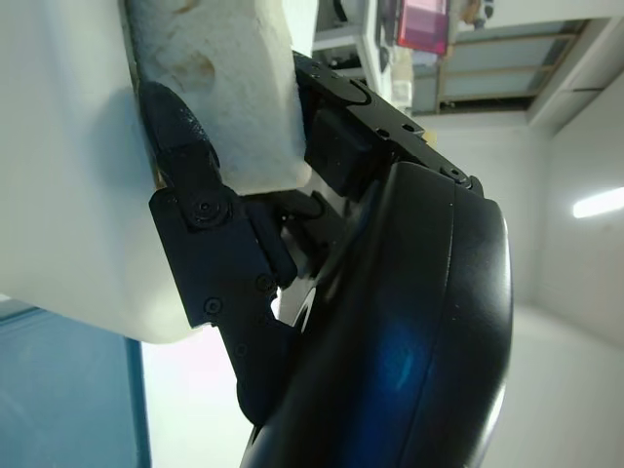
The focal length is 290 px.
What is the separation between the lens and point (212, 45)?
0.297 ft

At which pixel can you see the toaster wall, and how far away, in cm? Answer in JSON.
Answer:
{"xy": [58, 176], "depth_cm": 9.7}

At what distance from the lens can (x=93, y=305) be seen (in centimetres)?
12.0

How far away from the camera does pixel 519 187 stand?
420.1cm

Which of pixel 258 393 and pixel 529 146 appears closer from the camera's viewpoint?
pixel 258 393

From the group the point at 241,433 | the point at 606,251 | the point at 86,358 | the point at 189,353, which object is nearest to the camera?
the point at 86,358

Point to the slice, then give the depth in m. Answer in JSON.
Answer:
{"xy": [219, 78], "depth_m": 0.094}

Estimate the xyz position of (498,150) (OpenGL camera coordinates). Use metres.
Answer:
(2.945, 1.164, -4.345)

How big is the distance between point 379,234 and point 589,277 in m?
4.493

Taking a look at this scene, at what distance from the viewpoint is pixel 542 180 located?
4.152 metres

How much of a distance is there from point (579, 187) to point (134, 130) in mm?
4969

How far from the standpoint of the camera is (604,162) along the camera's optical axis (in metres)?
3.256

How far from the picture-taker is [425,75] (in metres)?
4.383

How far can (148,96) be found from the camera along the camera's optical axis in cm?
9.0

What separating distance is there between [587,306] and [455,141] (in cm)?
269.5

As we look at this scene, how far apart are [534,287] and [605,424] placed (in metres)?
1.805

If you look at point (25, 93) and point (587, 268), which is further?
point (587, 268)

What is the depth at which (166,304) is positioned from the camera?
4.62 inches

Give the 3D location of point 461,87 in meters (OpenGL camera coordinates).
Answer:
(2.452, 2.161, -4.452)
